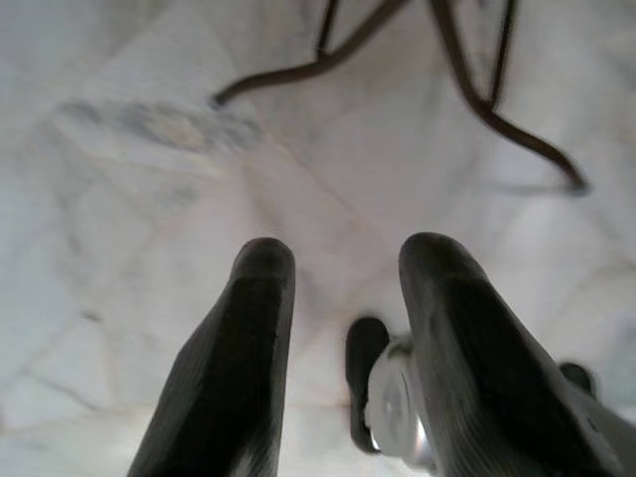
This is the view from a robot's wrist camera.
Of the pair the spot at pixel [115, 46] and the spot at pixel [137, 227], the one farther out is the spot at pixel [115, 46].
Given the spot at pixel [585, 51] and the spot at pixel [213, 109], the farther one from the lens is the spot at pixel [585, 51].
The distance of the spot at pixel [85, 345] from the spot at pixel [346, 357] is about 413 mm.
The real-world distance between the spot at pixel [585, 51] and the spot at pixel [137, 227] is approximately 965 mm.
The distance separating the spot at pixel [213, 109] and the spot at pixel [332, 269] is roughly 338 mm.
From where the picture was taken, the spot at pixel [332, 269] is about 641 mm away.
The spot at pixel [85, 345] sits 641 mm from the camera.
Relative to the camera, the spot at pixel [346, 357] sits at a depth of 601 mm.
